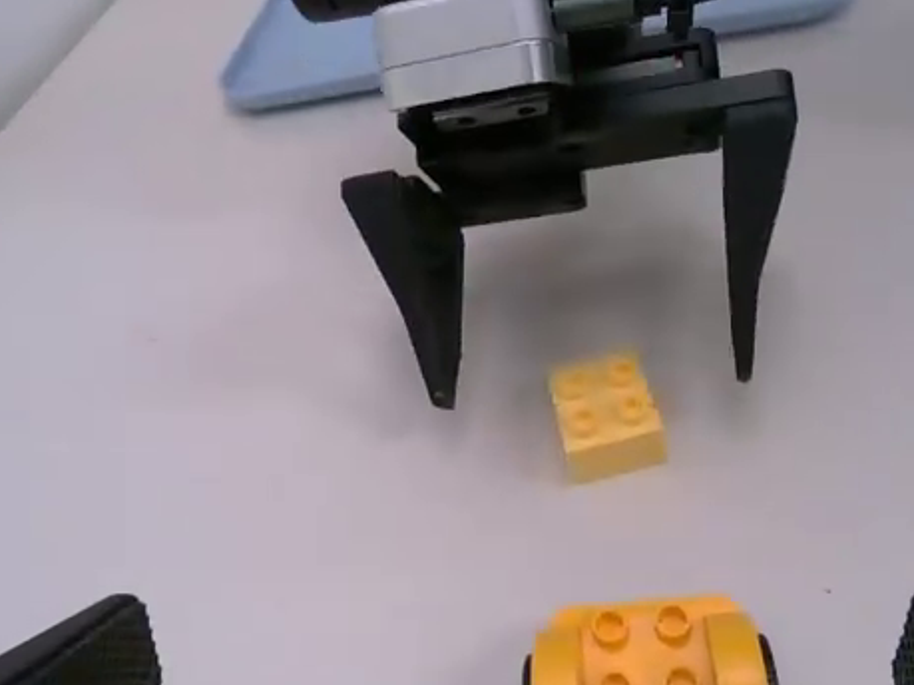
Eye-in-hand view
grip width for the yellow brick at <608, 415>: 1.2 in
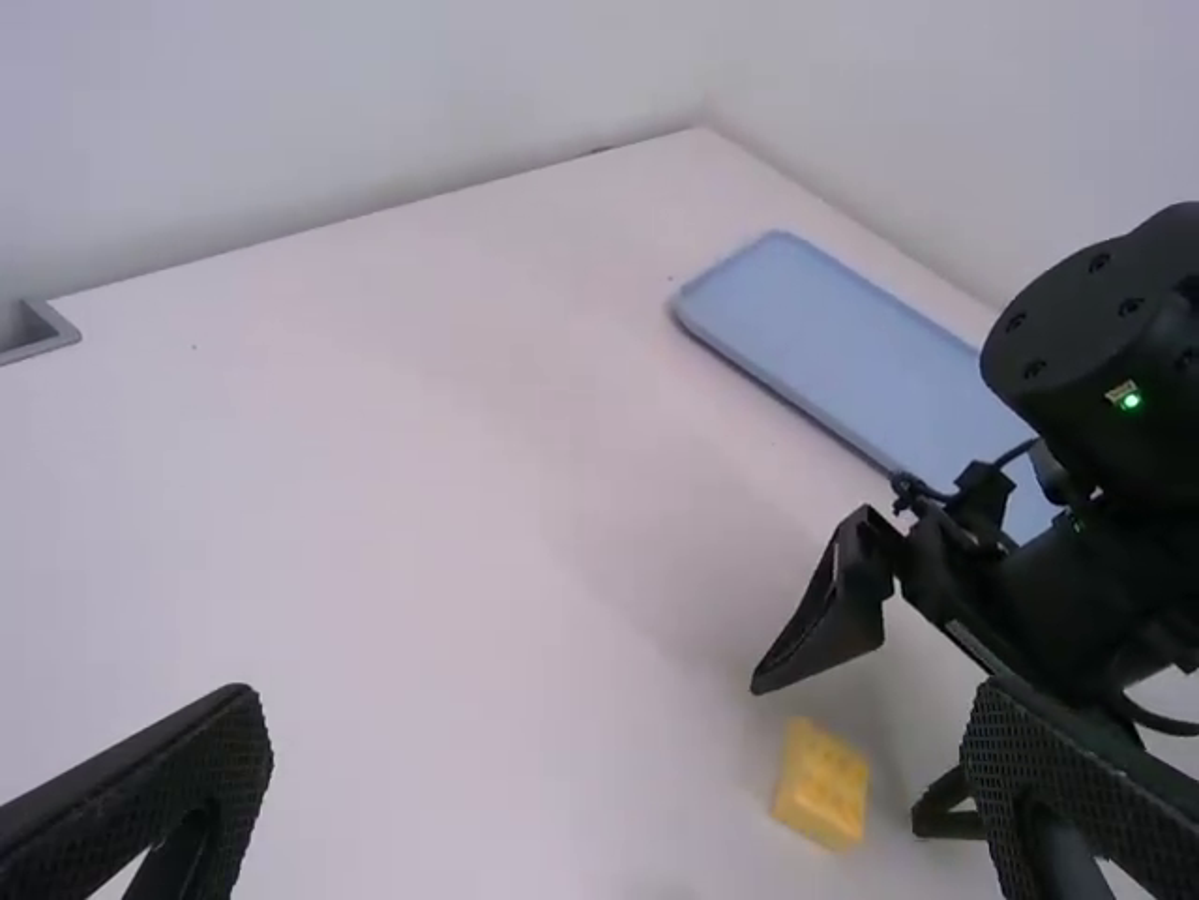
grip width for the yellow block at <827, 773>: 1.4 in
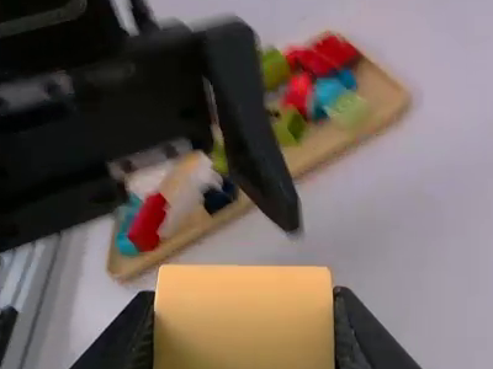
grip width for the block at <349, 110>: 1.4 in
